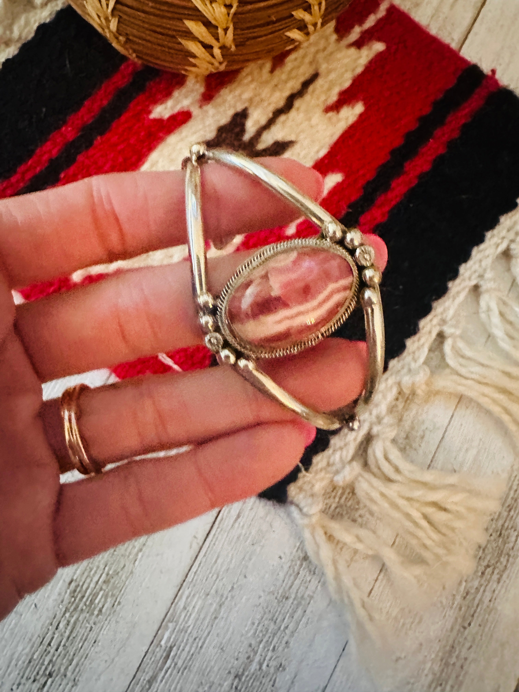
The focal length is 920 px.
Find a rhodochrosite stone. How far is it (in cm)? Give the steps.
Position in the image: (289, 297)
Opposite edges: (232, 328), (349, 264)
Size in the image = sqrt((349 - 232)^2 + (328 - 264)^2) = 133 px
Physical size: about 2.6 cm
Depth = focal length * physical size / size in the image = 920 * 2.6 / 133 = 18.0 cm
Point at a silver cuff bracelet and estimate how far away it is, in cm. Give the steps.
Position in the image: (285, 291)
Opposite edges: (196, 144), (358, 426)
Size in the image = sqrt((358 - 196)^2 + (426 - 144)^2) = 325 px
Physical size: about 6.3 cm
Depth = focal length * physical size / size in the image = 920 * 6.3 / 325 = 17.8 cm
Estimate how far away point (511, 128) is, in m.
0.230
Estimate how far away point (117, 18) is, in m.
0.195
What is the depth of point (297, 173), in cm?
18.5
